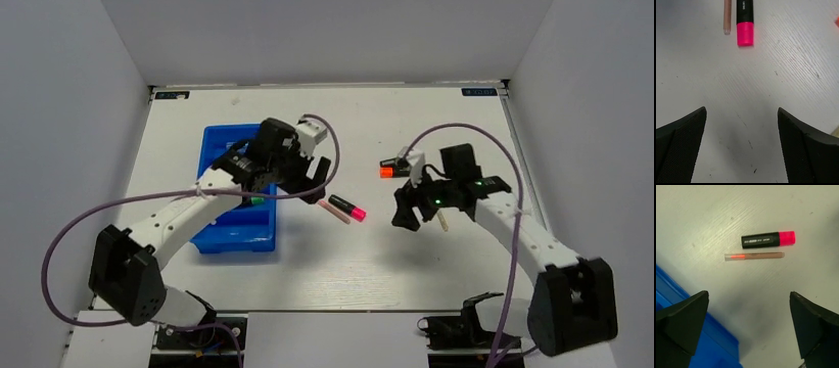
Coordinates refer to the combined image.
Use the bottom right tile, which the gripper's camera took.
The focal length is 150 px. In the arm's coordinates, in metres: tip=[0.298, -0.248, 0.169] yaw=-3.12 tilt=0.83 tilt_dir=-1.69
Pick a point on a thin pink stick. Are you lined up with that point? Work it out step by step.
Thin pink stick: at (754, 256)
Going straight down, the gripper lands at: (740, 281)
Offset right in the picture: about 0.028 m
Offset up in the picture: about 0.050 m
Picture right, in the arm's axes = (cos(yaw), sin(yaw)) = (cos(-3.12), sin(-3.12)) = (-1.000, -0.022)
Picture up, in the arm's axes = (-sin(yaw), cos(yaw)) = (0.022, -1.000)
Move = offset right * picture right + offset up * picture up = 0.028 * (-1.000, -0.022) + 0.050 * (0.022, -1.000) = (-0.027, -0.051) m
Target = tip + move = (0.298, -0.248) + (-0.027, -0.051) = (0.271, -0.299) m
Length of the move = sqrt((-0.027)^2 + (-0.051)^2) = 0.058 m
Lined up (within 0.02 m)? 0.058 >= 0.02, so no
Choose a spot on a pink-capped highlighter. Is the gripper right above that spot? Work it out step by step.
Pink-capped highlighter: at (768, 239)
Going straight down, the gripper lands at: (740, 281)
Offset right in the picture: about 0.053 m
Offset up in the picture: about 0.081 m
Picture right, in the arm's axes = (cos(yaw), sin(yaw)) = (cos(-3.12), sin(-3.12)) = (-1.000, -0.022)
Picture up, in the arm's axes = (-sin(yaw), cos(yaw)) = (0.022, -1.000)
Move = offset right * picture right + offset up * picture up = 0.053 * (-1.000, -0.022) + 0.081 * (0.022, -1.000) = (-0.051, -0.082) m
Target = tip + move = (0.298, -0.248) + (-0.051, -0.082) = (0.247, -0.330) m
Length of the move = sqrt((-0.051)^2 + (-0.082)^2) = 0.097 m
Lined up (within 0.02 m)? 0.097 >= 0.02, so no
